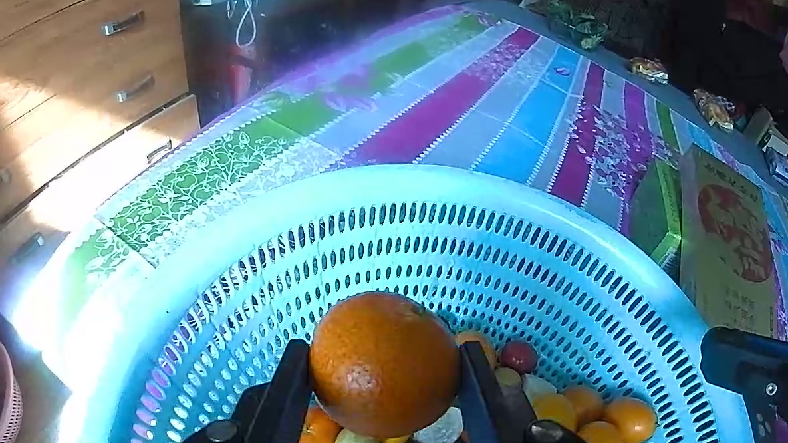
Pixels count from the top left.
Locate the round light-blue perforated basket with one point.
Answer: (x=451, y=233)
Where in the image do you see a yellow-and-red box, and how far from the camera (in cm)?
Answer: (x=727, y=246), 27.7 cm
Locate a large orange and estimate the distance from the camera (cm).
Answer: (x=385, y=362), 9.7 cm
